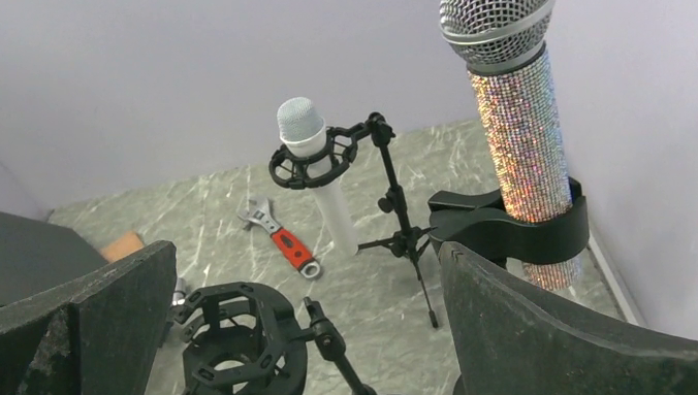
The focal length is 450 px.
| farther item, the spot at (127, 8) vs the spot at (550, 160) | spot at (127, 8) |
| distance camera to the spot at (183, 263) (cm) | 81.9 |
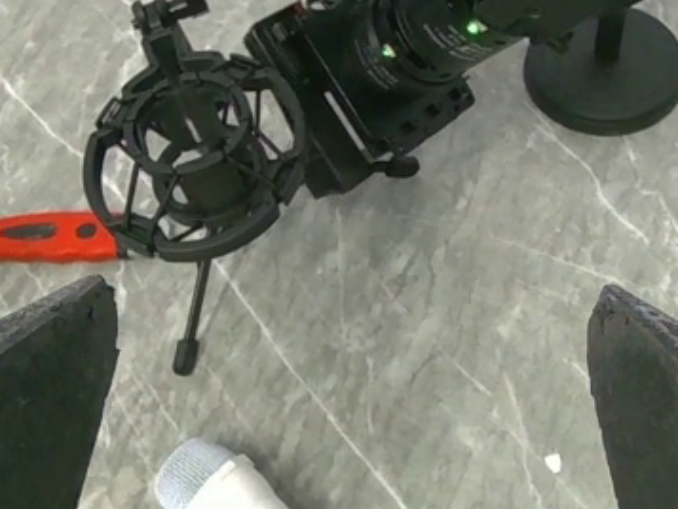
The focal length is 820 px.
| farther item, the spot at (542, 297) vs the spot at (188, 506) | spot at (542, 297) |
| distance camera to the spot at (228, 48) (cm) | 62.5 |
